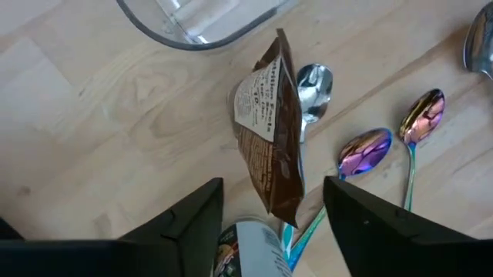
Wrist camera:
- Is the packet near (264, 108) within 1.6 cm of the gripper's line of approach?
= no
